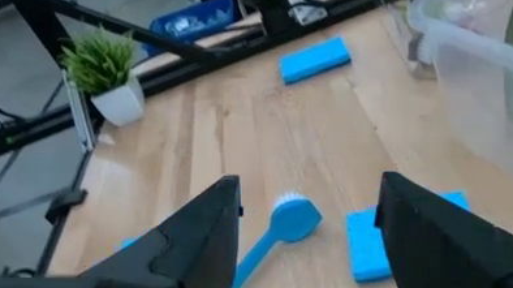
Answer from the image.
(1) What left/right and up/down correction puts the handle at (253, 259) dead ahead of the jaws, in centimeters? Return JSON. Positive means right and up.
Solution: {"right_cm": -2.2, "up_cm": -20.0}
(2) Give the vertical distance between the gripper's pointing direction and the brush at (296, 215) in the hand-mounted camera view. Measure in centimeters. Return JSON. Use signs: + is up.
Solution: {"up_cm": -16.5}
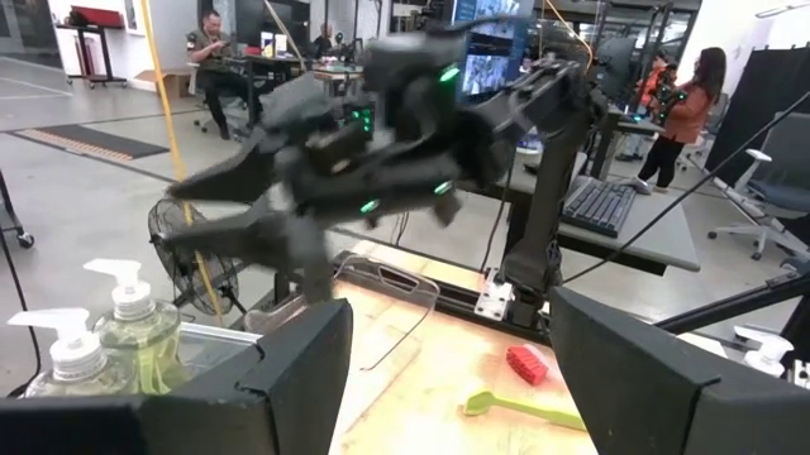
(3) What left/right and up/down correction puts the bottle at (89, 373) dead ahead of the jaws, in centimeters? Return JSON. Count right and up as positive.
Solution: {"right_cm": -22.6, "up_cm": -12.8}
